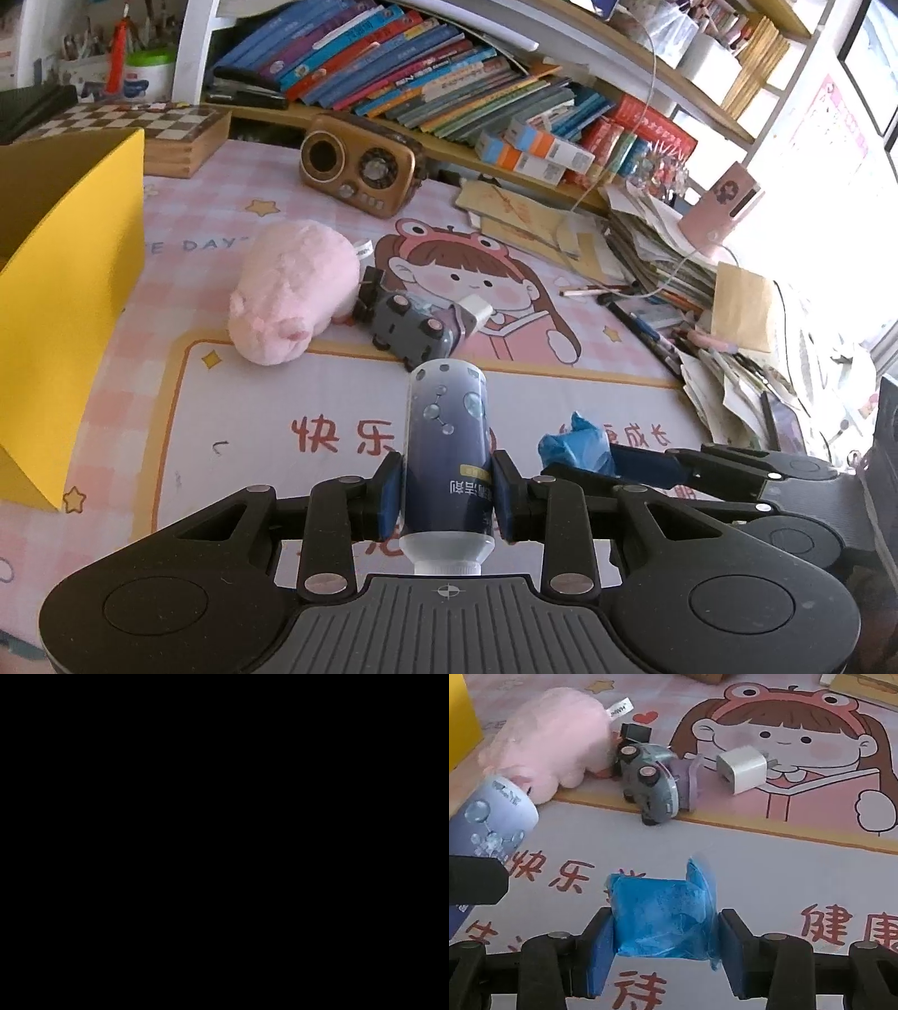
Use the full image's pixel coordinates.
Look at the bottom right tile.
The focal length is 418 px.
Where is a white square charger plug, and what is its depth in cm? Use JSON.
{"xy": [742, 770], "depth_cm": 28.9}
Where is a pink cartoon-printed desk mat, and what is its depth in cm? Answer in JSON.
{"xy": [876, 873], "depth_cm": 23.9}
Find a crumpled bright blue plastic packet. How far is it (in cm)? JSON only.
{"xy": [664, 915], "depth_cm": 13.8}
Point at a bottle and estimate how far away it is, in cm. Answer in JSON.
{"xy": [480, 839], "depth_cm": 16.2}
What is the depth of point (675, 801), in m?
0.272
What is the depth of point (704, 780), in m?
0.320
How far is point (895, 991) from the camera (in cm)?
7.1
